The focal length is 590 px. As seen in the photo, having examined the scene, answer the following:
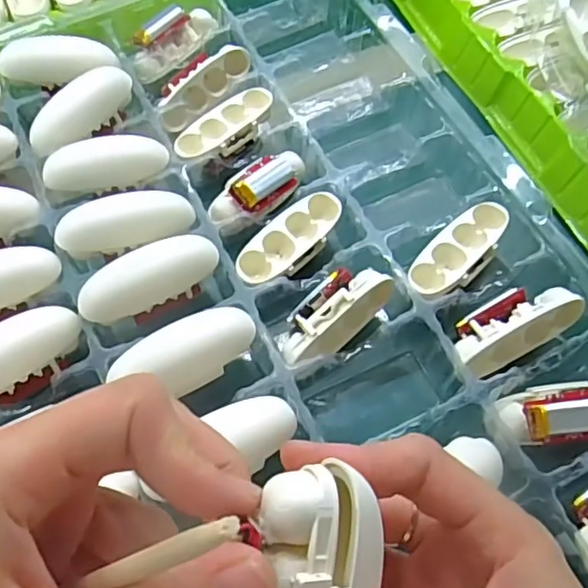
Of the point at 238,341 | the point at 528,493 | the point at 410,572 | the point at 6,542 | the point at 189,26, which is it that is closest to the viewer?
the point at 6,542

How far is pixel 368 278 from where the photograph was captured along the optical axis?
280 millimetres

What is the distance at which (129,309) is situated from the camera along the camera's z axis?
10.94 inches

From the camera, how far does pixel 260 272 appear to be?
0.297 meters

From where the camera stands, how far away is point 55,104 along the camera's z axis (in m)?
0.330

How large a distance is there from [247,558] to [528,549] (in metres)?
0.078

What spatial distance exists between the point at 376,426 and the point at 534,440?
2.68 inches

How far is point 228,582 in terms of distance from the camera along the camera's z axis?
0.392 feet

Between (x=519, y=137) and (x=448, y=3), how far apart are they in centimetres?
10.7

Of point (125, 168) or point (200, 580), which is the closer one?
point (200, 580)

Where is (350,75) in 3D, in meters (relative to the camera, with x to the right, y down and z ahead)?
(0.036, -0.139, 0.378)

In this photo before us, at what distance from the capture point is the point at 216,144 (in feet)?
1.076

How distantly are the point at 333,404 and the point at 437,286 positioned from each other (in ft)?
0.246

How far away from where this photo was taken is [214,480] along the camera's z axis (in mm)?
133

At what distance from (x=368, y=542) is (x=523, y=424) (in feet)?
0.456

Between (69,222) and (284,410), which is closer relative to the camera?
(284,410)

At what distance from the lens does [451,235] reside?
0.294 m

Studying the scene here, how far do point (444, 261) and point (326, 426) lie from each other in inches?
4.01

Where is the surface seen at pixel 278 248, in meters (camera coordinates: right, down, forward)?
(-0.008, -0.023, 0.307)

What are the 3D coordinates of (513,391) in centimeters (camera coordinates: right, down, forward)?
(10.1, 4.5, 27.3)

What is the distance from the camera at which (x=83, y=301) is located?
0.269 meters

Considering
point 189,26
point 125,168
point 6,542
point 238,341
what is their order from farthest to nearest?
1. point 189,26
2. point 125,168
3. point 238,341
4. point 6,542

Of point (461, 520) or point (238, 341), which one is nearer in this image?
point (461, 520)
